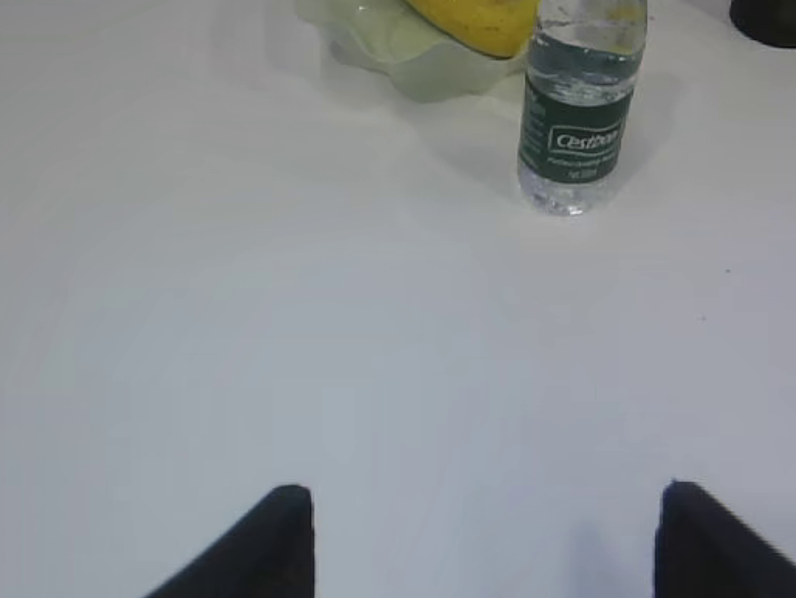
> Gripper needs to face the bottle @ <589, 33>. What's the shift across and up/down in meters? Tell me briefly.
It needs 0.053m right and 0.077m up.
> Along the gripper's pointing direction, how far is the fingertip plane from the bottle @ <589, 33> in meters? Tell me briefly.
Close to 0.302m.
